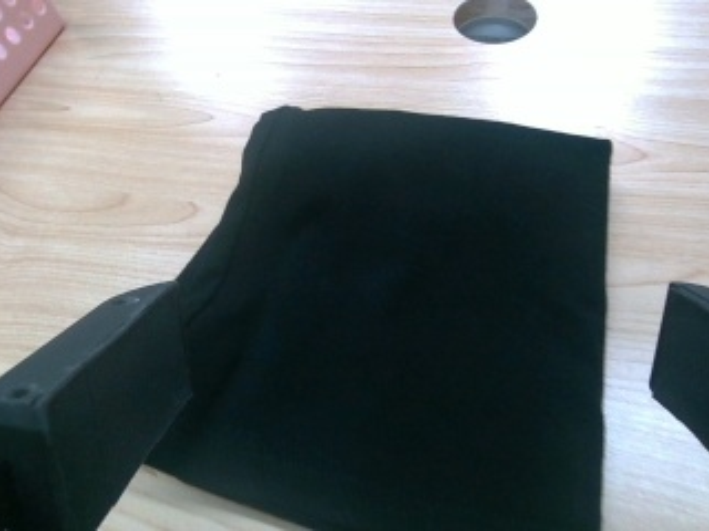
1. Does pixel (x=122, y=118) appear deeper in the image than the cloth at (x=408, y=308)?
yes
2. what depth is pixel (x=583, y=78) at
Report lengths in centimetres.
25.2 centimetres
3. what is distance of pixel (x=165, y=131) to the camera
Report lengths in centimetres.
28.0 centimetres
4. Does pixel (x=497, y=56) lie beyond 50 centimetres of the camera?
no
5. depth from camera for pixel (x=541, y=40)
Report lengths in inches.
10.6 inches
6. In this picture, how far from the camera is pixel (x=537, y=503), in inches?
5.8 inches
